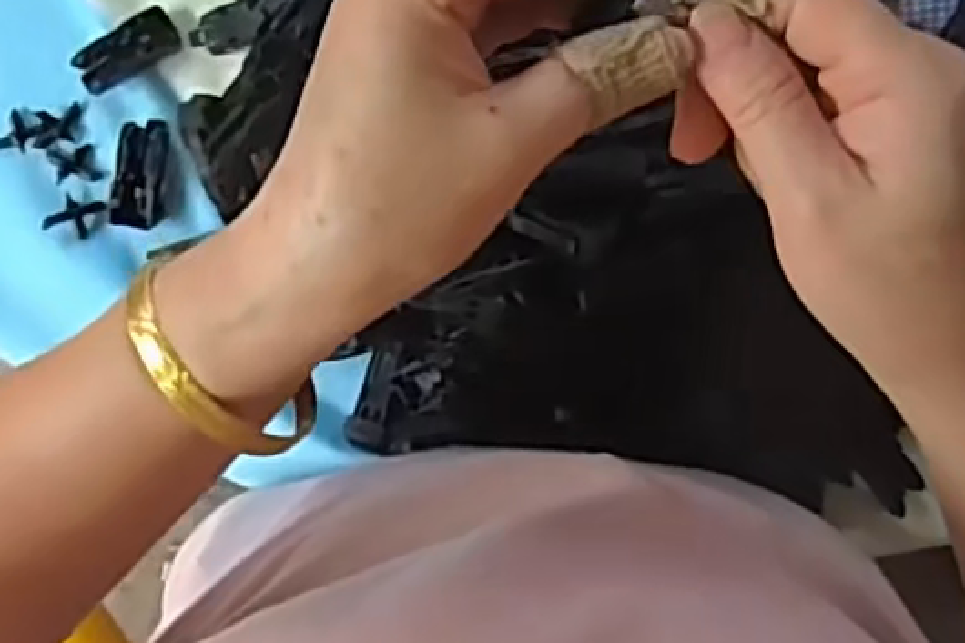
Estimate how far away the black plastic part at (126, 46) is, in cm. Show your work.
Endpoints: (80, 78), (175, 22)
True size: about 4.9 cm
Size in the image = sqrt((175 - 80)^2 + (78 - 22)^2) = 110 px
Focal length: about 1160 px
Distance from the camera = focal length * true size / size in the image = 1160 * 4.9 / 110 = 51.7 cm
